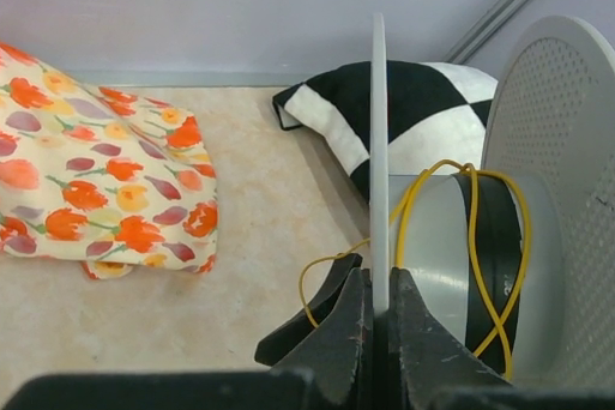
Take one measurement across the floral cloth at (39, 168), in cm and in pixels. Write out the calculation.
Real size ≈ 17.9 cm
Endpoints: (31, 255), (50, 67)
Size in pixels = √((50 - 31)² + (255 - 67)²) = 189 px
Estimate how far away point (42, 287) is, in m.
0.481
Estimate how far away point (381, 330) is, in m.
0.098
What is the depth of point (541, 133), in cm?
18.8
